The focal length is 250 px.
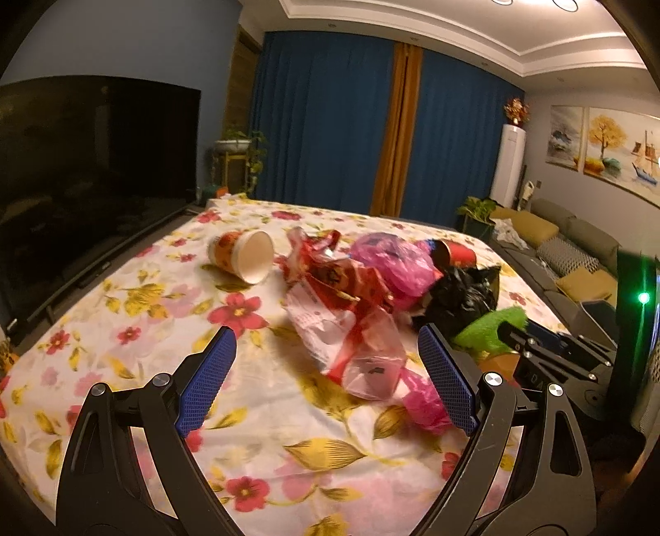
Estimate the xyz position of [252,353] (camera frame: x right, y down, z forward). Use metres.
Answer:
(-0.074, 0.088, 0.228)

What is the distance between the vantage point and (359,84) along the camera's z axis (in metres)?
2.49

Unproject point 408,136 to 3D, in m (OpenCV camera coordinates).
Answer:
(1.010, -1.581, 2.734)

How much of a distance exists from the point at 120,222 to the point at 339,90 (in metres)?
2.75

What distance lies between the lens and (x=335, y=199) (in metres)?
3.14

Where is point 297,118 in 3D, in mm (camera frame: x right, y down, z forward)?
(-373, -1782, 2710)

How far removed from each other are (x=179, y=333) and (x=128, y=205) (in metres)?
1.18

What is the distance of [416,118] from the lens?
103.38 inches

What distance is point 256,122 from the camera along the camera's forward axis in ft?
8.96

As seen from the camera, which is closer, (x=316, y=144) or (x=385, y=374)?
(x=385, y=374)

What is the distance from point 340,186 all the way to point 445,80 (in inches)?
81.11

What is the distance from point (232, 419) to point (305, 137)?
10.312ft

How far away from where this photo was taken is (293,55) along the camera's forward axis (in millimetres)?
2327

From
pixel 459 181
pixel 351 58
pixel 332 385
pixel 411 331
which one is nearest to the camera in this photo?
pixel 332 385

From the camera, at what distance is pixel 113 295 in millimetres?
256

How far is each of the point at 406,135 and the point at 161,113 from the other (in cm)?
268.9

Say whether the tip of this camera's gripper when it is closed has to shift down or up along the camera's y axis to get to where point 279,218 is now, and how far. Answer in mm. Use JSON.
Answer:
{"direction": "up", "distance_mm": 143}

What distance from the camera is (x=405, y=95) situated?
2500 mm

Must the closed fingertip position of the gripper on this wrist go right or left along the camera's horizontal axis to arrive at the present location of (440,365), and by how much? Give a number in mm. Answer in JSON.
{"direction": "right", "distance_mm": 46}

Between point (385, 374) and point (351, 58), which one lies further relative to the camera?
point (351, 58)

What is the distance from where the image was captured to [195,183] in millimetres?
1558

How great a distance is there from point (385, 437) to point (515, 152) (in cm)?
356.5

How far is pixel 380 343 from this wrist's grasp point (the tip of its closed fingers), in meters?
0.10

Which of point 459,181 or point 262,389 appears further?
point 459,181

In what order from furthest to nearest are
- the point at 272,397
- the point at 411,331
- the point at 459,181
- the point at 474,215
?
1. the point at 459,181
2. the point at 474,215
3. the point at 411,331
4. the point at 272,397

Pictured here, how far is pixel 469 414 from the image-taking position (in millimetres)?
61

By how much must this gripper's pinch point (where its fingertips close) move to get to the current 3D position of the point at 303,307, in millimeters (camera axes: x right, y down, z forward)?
(-23, 9, 114)
